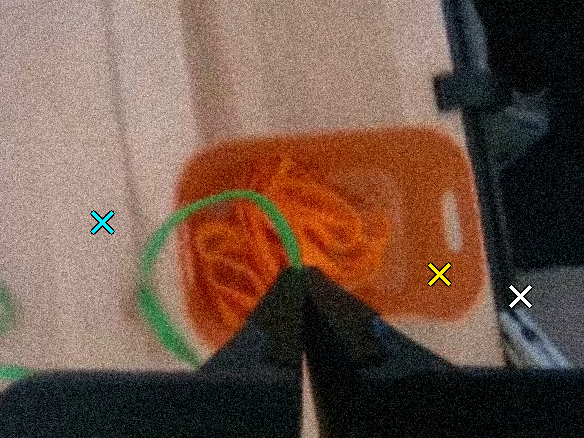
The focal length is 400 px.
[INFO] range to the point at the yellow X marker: 9.0 inches
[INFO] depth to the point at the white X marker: 11.1 inches
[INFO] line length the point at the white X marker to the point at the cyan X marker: 10.9 inches
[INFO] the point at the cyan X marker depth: 8.7 inches
